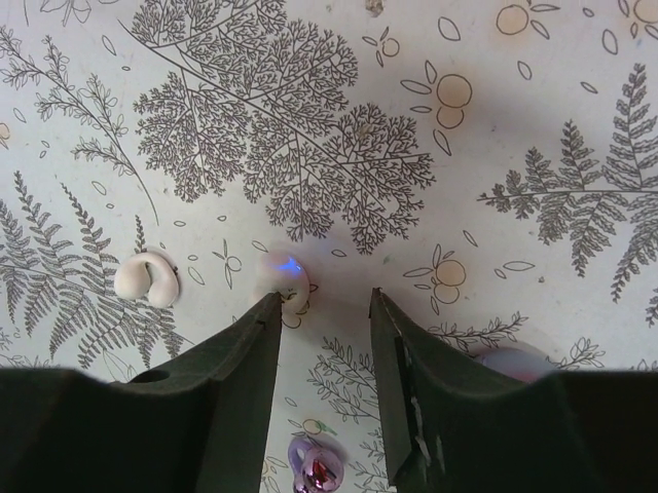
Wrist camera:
Q1. How far into the scene is the white bud at (289, 271), counting from the camera? [meters] Answer in a sentence.
A1. The white bud at (289, 271) appears at a camera distance of 0.159m.

Q2. ok so the spot at pixel (182, 146) and the spot at pixel (537, 285), which one is further away from the camera in this shot
Answer in a sentence.
A2. Ranking the spot at pixel (182, 146) and the spot at pixel (537, 285) by depth, the farther comes out as the spot at pixel (182, 146).

Q3. How far does the purple earbud at (317, 473) lie from the point of view of this shot? [meters] Answer in a sentence.
A3. Measured from the camera, the purple earbud at (317, 473) is 0.169m away.

